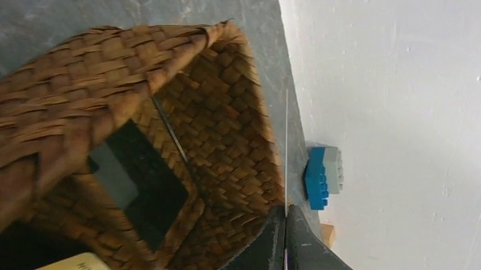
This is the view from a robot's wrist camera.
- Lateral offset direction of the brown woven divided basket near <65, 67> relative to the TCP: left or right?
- left
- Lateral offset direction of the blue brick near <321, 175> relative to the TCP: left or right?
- right
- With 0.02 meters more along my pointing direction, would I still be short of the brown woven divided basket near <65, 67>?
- yes
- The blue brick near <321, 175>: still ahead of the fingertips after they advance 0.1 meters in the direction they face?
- yes
